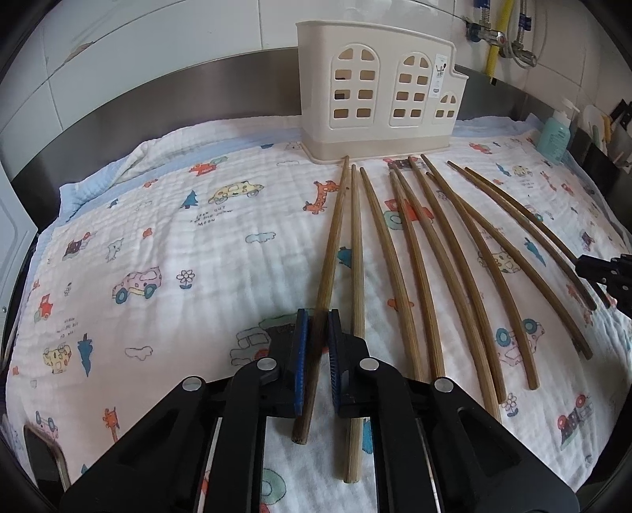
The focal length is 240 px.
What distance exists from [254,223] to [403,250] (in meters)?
0.108

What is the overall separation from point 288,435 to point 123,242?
203 mm

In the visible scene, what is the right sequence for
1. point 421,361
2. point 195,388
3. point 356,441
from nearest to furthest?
1. point 195,388
2. point 356,441
3. point 421,361

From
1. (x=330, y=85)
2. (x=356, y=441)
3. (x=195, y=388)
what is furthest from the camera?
(x=330, y=85)

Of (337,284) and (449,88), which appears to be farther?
(449,88)

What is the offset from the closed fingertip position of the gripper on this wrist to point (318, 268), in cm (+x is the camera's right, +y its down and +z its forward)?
(0.0, -2.6, 1.9)

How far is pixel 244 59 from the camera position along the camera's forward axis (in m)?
0.214

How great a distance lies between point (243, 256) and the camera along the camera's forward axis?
0.156 metres

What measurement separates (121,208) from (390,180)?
0.282m

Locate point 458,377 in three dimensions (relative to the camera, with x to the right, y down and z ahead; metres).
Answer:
(0.075, 0.066, 0.103)

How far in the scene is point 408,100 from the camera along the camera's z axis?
19.1 cm

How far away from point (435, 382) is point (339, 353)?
37mm

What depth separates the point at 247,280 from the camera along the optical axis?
0.472 feet

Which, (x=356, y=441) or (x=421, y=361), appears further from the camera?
(x=421, y=361)

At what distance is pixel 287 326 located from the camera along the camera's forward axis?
125mm

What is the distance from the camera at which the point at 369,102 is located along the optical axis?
188mm

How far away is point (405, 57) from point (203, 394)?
0.263 m

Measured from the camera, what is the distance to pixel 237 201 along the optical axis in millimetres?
191

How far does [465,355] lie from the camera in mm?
111

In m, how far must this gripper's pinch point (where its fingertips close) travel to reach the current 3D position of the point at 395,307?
0.045

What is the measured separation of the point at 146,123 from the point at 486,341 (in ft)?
1.342

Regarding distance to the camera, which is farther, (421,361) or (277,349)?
(421,361)

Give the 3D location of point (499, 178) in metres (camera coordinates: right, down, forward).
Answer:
(0.221, -0.094, 0.228)

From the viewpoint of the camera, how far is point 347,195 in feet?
0.636

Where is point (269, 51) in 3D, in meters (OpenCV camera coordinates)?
(-0.061, -0.250, 0.216)

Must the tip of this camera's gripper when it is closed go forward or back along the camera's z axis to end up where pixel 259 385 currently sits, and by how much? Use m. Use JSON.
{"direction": "back", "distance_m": 0.063}

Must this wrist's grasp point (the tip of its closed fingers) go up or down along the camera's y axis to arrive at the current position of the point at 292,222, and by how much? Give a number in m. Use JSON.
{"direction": "up", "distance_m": 0.058}
